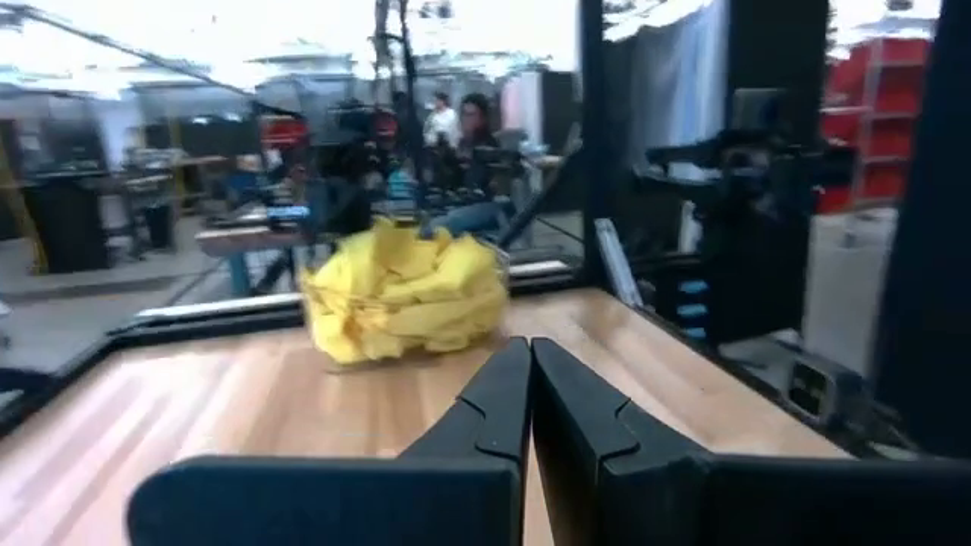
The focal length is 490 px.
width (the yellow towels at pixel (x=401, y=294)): 6 in.
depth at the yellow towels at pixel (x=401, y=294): 22 in.
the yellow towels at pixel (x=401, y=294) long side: 10 in.
